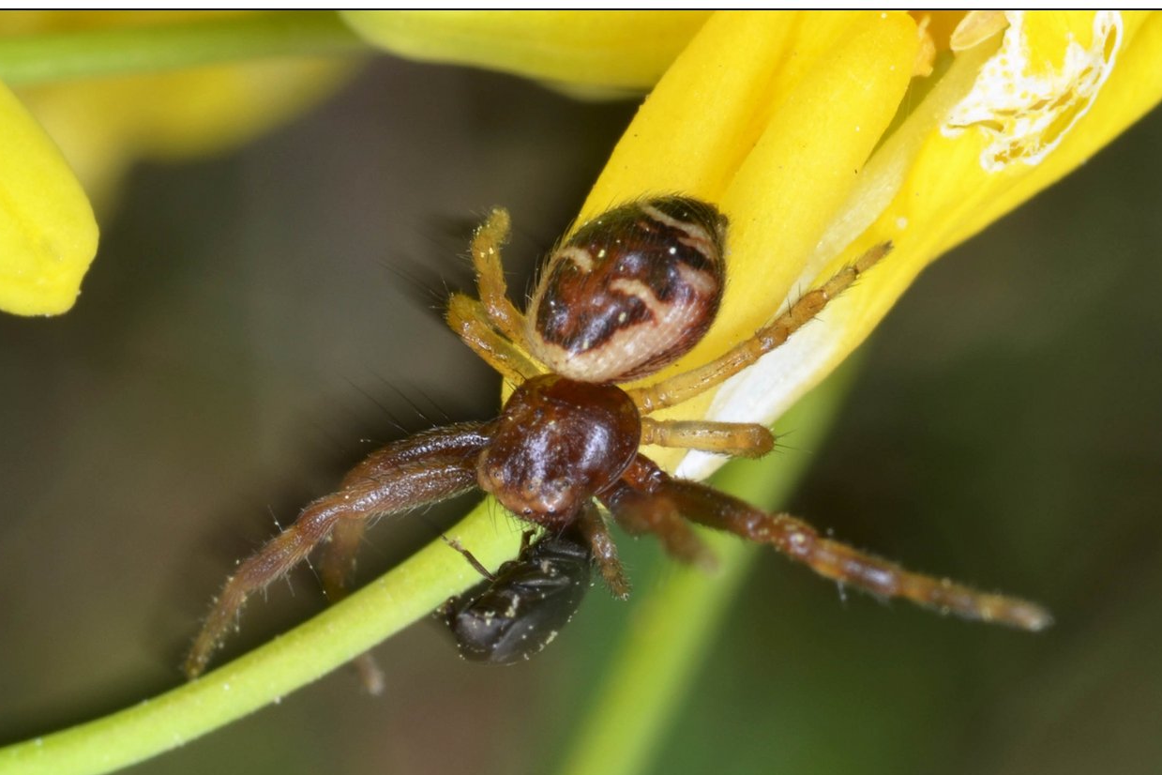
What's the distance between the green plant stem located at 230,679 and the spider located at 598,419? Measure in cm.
Approx. 0.7 cm
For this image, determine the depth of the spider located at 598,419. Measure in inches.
Approx. 1.2 in
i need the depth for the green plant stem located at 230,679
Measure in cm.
Approx. 2.4 cm
